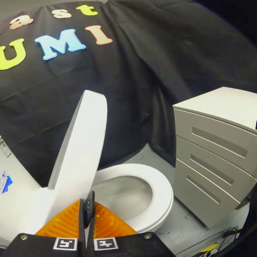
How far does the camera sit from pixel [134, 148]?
132.5 cm
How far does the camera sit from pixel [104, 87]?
106.6 cm
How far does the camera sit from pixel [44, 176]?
94.4 cm
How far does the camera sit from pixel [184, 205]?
60.0 cm
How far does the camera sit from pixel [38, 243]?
4.0 cm
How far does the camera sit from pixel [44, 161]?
92.4 cm
